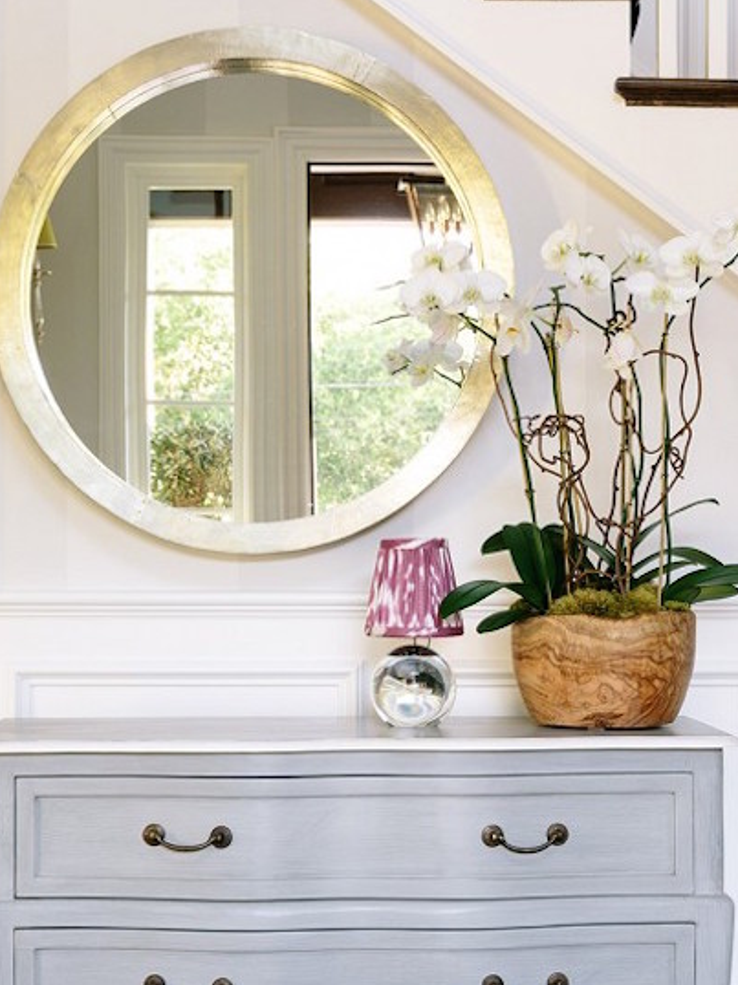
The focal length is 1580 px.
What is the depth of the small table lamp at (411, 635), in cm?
259.6
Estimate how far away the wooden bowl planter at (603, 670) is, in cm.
252.0
